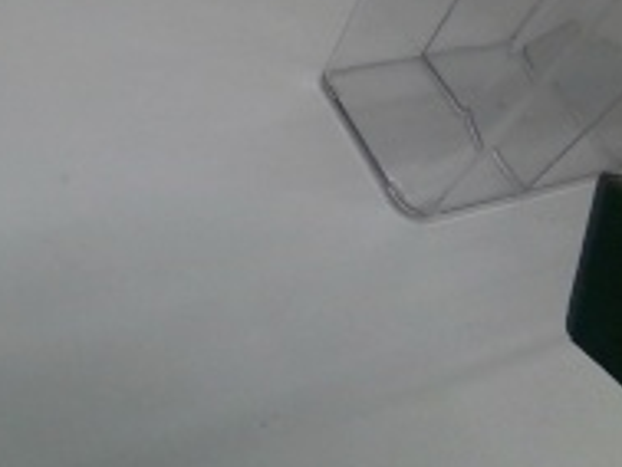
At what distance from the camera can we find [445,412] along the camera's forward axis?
0.182 meters

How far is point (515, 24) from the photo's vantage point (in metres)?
0.161

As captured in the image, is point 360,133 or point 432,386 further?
point 360,133

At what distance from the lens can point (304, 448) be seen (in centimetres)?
16.4

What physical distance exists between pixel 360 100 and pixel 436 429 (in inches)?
3.73

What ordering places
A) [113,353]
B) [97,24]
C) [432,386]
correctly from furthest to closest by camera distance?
[97,24]
[432,386]
[113,353]

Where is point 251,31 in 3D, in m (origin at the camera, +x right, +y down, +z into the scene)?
(-0.020, -0.067, 0.232)

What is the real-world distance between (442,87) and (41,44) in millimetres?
114

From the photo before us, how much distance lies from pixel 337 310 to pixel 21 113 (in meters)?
0.100

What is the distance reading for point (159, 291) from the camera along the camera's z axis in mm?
171

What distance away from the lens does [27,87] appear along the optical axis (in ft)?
0.623

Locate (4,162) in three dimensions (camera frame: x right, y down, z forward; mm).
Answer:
(-79, -18, 175)

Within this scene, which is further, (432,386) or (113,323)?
(432,386)

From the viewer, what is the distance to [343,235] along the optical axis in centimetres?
20.0

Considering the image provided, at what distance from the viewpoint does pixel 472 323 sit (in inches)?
7.80

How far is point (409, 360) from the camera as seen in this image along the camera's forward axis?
186 mm

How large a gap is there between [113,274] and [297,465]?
61mm

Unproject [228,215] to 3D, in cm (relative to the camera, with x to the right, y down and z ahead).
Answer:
(-2.2, -0.5, 19.0)

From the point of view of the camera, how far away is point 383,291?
0.637 ft

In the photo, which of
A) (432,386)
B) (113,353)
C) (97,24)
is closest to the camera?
(113,353)

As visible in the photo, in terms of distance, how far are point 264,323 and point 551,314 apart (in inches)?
3.21

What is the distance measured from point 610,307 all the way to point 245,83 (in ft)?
0.478

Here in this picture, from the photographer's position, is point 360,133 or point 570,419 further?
point 360,133
